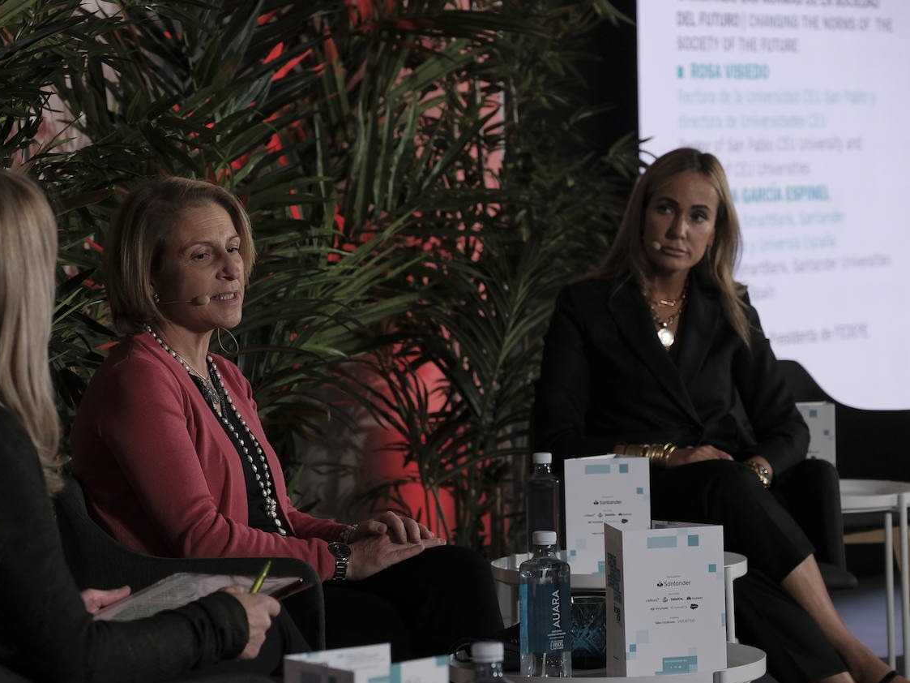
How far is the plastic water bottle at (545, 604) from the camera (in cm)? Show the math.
Edges: (545, 530), (545, 676)
Real span ≈ 23.8 cm
Apparent span = 676 - 530 = 146 px
Focal length ≈ 2730 px
Distance from the camera = focal length × real span / apparent span = 2730 × 23.8 / 146 = 445.0 cm
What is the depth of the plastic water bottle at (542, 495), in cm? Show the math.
Edges: (546, 452), (529, 550)
Real span ≈ 19.8 cm
Apparent span = √((546 - 529)² + (550 - 452)²) = 99 px
Distance from the camera = focal length × real span / apparent span = 2730 × 19.8 / 99 = 546.0 cm
